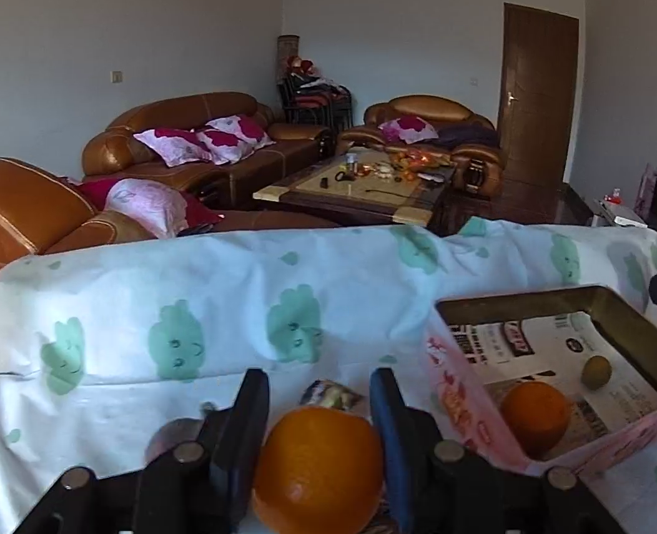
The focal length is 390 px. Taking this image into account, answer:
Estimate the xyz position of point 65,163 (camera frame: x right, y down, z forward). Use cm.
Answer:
(-169.7, -69.5, 198.7)

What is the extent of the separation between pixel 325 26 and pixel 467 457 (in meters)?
4.772

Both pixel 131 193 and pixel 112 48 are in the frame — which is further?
pixel 112 48

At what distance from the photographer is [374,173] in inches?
78.80

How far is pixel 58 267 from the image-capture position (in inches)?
10.72

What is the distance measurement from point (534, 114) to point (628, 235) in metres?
4.174

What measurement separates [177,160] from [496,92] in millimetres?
3456

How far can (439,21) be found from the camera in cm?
349.9

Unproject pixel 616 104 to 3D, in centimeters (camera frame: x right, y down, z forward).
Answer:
(259.5, -149.4, 248.7)

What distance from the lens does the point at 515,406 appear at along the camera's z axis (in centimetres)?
19.5

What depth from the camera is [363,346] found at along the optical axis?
0.290m

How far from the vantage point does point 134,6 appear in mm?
2097

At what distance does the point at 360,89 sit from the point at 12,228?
4.044 meters

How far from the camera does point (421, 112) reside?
11.957 ft

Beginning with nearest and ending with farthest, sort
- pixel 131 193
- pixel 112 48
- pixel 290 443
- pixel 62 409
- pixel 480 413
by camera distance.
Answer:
1. pixel 290 443
2. pixel 480 413
3. pixel 62 409
4. pixel 131 193
5. pixel 112 48

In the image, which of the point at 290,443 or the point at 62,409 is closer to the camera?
the point at 290,443

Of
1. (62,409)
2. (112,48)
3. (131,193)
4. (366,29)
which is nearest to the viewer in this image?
(62,409)

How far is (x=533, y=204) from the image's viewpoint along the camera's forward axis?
337.9cm

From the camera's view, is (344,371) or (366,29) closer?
(344,371)

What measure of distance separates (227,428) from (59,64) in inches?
105.68

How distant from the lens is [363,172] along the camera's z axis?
2.020 metres

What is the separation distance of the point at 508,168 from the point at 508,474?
4589 millimetres

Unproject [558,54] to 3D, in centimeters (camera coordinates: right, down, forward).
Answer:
(259.5, -242.3, 323.5)
